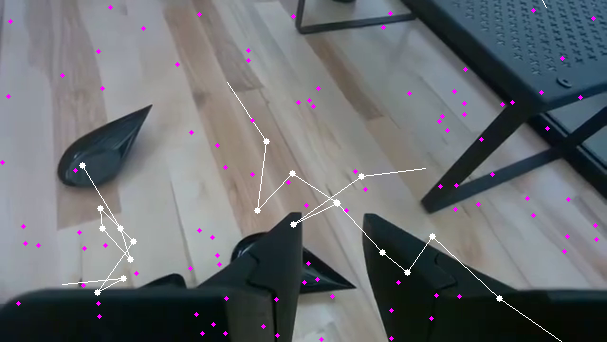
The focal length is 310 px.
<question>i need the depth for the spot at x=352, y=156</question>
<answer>roughly 33.2 cm</answer>
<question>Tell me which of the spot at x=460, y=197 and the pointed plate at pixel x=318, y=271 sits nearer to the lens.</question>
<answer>the pointed plate at pixel x=318, y=271</answer>
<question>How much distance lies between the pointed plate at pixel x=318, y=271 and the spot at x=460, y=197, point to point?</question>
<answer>roughly 17.9 cm</answer>
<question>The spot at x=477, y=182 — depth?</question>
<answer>roughly 33.4 cm</answer>
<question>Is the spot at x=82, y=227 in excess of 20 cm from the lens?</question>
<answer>yes</answer>
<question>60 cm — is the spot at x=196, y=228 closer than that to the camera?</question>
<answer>yes</answer>
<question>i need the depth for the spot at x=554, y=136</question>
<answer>roughly 38.7 cm</answer>
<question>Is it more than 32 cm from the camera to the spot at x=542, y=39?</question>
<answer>no</answer>
